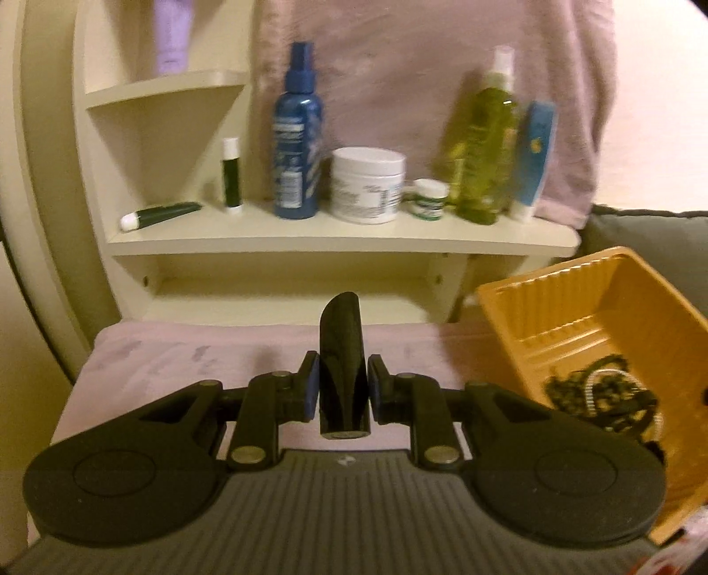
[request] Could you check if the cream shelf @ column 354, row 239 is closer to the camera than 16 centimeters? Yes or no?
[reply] no
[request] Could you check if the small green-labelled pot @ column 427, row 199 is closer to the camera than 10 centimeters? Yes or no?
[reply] no
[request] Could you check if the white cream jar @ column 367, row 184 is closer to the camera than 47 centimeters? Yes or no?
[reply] yes
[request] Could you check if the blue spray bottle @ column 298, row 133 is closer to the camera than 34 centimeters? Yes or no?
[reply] yes
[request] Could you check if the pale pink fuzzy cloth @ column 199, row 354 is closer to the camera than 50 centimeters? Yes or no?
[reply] yes
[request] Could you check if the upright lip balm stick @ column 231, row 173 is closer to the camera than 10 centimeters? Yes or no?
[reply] no
